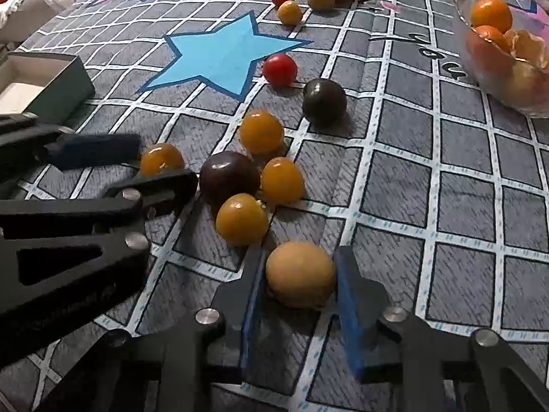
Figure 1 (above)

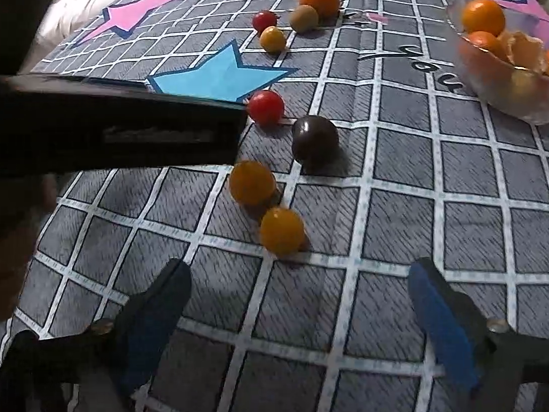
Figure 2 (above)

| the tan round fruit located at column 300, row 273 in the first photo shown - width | 25mm |
